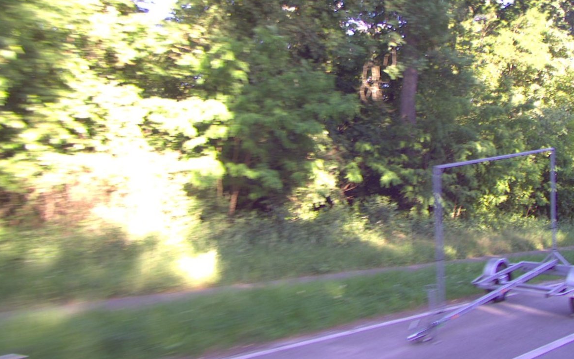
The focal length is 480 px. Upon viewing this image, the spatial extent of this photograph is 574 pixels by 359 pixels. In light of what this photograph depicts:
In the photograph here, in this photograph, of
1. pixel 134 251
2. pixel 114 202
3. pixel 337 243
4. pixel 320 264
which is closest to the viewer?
pixel 134 251

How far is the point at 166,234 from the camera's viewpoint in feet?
35.2

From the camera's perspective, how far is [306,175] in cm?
1336

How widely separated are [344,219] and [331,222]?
204 centimetres

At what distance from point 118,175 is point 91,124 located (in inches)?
80.5

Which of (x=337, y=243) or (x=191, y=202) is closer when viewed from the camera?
(x=191, y=202)

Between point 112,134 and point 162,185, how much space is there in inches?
76.0

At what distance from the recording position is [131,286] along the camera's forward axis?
835cm

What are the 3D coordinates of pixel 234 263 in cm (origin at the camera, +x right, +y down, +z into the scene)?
(-109, 164, 982)

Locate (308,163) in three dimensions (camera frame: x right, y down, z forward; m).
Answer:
(0.54, -0.40, 12.87)

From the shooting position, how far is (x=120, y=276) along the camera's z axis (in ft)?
27.3

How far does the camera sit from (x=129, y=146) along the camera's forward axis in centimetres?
1192

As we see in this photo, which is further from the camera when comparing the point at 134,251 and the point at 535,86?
the point at 535,86

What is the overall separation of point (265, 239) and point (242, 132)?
9.79ft

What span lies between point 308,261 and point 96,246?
4.45m

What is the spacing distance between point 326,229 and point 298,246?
4.61 ft

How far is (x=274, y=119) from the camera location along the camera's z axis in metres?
13.0

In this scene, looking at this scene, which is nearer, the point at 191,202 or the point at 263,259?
the point at 263,259

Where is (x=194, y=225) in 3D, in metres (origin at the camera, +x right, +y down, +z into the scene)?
(-2.20, 1.04, 11.43)

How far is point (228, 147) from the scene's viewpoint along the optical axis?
15.9 m

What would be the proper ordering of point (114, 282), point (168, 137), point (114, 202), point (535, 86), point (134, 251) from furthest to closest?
point (535, 86) > point (168, 137) > point (114, 202) > point (134, 251) > point (114, 282)

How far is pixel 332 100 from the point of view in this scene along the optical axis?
11658 millimetres

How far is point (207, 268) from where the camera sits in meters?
9.29
